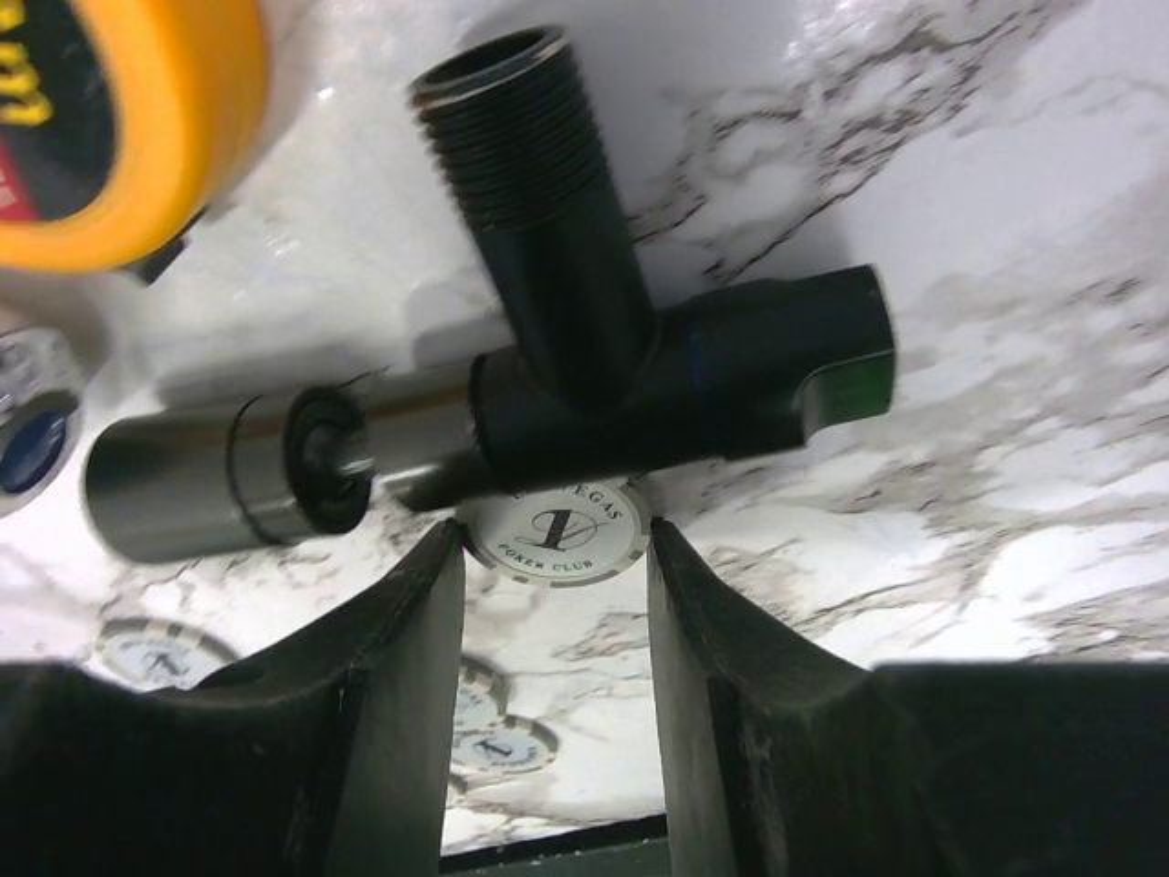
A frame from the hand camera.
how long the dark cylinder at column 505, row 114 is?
1.8 inches

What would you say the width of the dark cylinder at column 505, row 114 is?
0.7 inches

